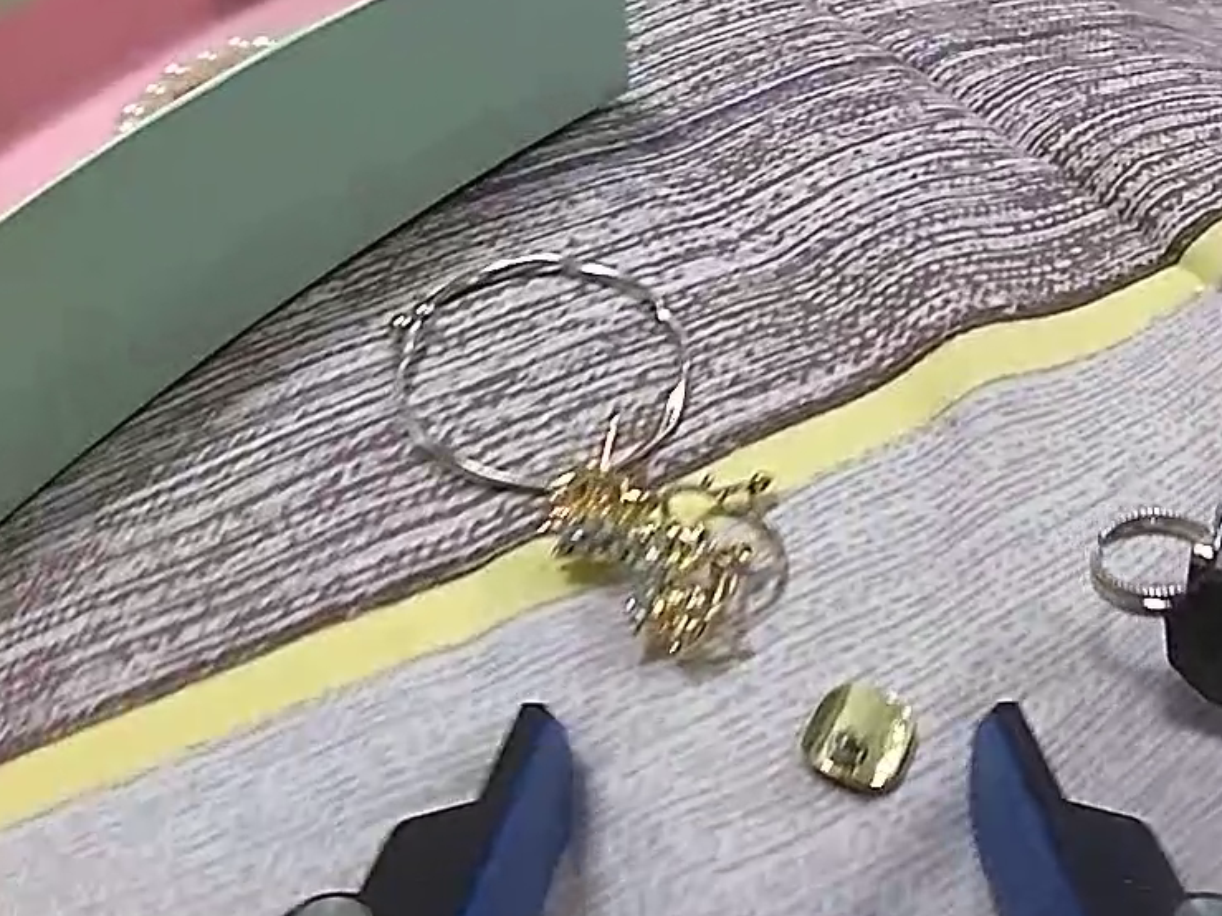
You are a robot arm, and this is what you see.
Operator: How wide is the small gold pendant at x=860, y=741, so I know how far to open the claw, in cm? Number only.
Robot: 1.4
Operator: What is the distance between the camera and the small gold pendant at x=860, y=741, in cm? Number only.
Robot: 12.5
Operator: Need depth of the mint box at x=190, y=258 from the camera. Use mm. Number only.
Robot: 151
